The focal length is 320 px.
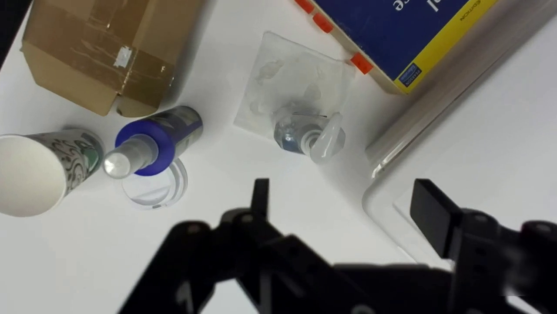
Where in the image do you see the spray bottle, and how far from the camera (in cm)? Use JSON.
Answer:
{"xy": [305, 136], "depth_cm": 28.0}

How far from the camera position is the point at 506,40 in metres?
0.313

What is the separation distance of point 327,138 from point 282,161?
0.581 ft

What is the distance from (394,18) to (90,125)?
38.4 centimetres

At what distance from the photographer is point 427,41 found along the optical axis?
363mm

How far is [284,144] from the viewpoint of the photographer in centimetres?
31.5

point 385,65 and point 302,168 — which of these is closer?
point 385,65

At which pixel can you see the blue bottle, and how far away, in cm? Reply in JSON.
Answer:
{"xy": [168, 133], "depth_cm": 28.0}

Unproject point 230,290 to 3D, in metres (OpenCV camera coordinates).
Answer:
(-0.074, 0.194, 0.470)

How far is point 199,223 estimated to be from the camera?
0.379ft

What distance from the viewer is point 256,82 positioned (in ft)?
1.296

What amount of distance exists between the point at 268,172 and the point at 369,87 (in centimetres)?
17.1

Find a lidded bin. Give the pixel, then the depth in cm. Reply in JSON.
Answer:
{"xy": [479, 157], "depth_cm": 32.2}

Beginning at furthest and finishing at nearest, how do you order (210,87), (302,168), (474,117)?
(302,168) > (210,87) > (474,117)

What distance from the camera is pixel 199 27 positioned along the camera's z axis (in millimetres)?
375

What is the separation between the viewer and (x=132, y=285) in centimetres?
46.2

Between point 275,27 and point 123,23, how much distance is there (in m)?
0.164

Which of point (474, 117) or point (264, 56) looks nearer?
point (474, 117)

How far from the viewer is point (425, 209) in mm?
149

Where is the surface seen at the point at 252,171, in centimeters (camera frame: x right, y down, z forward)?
(-3.8, 1.7, 42.4)
